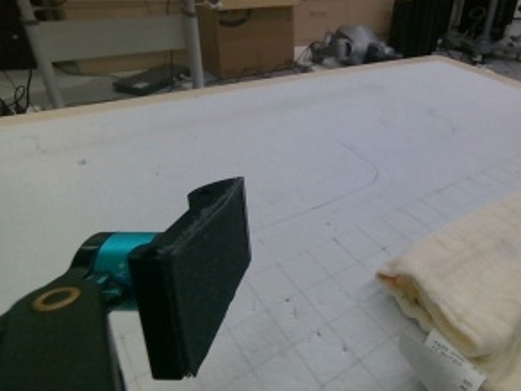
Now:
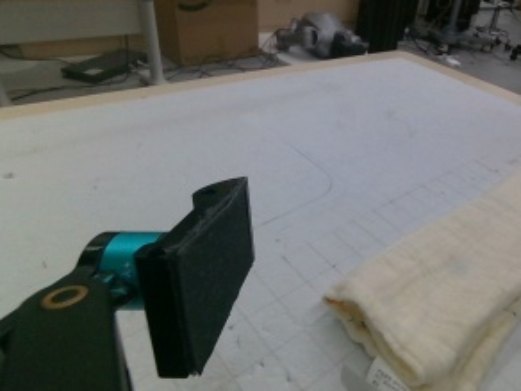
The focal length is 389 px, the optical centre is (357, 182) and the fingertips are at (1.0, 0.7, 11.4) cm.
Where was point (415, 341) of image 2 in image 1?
[471, 315]
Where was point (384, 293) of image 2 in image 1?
[438, 270]
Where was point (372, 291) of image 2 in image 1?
[426, 266]
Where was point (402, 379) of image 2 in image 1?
[459, 350]
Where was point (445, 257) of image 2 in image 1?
[496, 241]
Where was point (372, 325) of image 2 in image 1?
[427, 298]
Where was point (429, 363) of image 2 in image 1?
[486, 334]
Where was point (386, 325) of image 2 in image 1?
[442, 298]
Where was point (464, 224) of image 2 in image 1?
[514, 210]
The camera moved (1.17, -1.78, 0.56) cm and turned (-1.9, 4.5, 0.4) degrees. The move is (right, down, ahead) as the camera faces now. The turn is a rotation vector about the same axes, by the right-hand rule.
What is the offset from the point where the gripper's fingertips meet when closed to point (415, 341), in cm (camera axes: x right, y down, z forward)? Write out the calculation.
Same point in image 1: (471, 315)
Lens distortion: small
Corrected for the turn = (471, 315) rotated by (1.9, -4.5, -0.4) degrees = (438, 298)
Disparity in y = 298 − 341 = -43 px
Pixels from centre = 298 − 182 = 116 px
Depth = (focal length × move down − pixels from centre × move ahead) / disparity = (389 × (-1.78) − 116 × 0.56) / (-43) = (-692.42 − 64.96) / (-43) = -757.38 / (-43) = 17.6 cm
Right of the camera = (x − centre x) × depth / focal length = (415 − 357) × 17.6 / 389 = 2.6 cm
Down from the camera = (y − centre y) × depth / focal length = (341 − 182) × 17.6 / 389 = 7.2 cm
From the fingertips = (right, down, depth) − fingertips = (2.6, 7.2, 17.6) − (1.0, 0.7, 11.4) = (1.6, 6.5, 6.2) cm
If I closed now, would that point be between the fingertips? no
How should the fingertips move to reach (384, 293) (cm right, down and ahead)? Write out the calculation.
Same point in image 1: (438, 270)
Lens distortion: small
Corrected for the turn = (438, 270) rotated by (1.9, -4.5, -0.4) degrees = (407, 255)
Disparity in y = 255 − 293 = -38 px
Pixels from centre = 255 − 182 = 73 px
Depth = (focal length × move down − pixels from centre × move ahead) / disparity = (389 × (-1.78) − 73 × 0.56) / (-38) = (-692.42 − 40.88) / (-38) = -733.3 / (-38) = 19.3 cm
Right of the camera = (x − centre x) × depth / focal length = (384 − 357) × 19.3 / 389 = 1.3 cm
Down from the camera = (y − centre y) × depth / focal length = (293 − 182) × 19.3 / 389 = 5.5 cm
From the fingertips = (right, down, depth) − fingertips = (1.3, 5.5, 19.3) − (1.0, 0.7, 11.4) = (0.3, 4.8, 7.9) cm
If I closed now, would that point be between the fingertips? no
